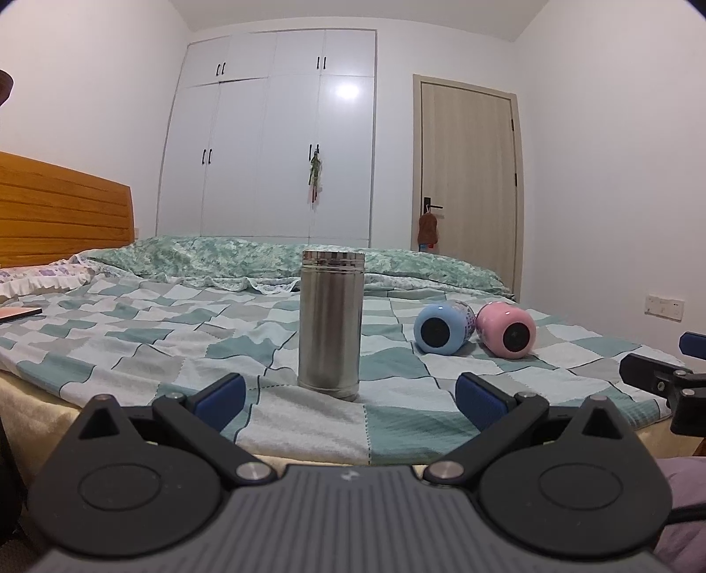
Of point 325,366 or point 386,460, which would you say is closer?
point 386,460

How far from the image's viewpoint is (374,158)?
223.4 cm

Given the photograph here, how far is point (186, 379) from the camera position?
30.2 cm

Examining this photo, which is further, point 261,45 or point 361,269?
point 261,45

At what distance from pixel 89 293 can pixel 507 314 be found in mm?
1103

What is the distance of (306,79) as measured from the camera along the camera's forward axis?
2145 mm

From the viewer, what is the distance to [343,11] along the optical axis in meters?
1.999

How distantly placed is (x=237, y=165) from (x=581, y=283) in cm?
248.1

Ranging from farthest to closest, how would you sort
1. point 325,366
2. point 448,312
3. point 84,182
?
point 84,182, point 448,312, point 325,366

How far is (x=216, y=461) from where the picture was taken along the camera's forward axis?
0.063m

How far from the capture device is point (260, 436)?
0.221 metres

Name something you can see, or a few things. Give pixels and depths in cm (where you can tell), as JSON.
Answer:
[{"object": "wooden headboard", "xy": [62, 212]}, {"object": "blue cup", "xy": [444, 329], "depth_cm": 46.0}, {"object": "bunched green quilt", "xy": [265, 256], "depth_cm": 124.4}, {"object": "pink cup", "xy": [508, 331], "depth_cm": 44.1}, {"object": "steel cup", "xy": [331, 324], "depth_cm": 30.0}, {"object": "bed", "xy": [133, 335], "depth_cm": 41.1}]

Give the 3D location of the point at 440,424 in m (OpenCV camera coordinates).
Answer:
(0.070, 0.103, 0.241)

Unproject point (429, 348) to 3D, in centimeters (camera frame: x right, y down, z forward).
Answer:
(11.3, 8.0, 47.2)

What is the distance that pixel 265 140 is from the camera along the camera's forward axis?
220.1 centimetres

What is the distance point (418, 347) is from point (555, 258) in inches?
76.79

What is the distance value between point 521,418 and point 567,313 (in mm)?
2162

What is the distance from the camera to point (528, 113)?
6.838ft
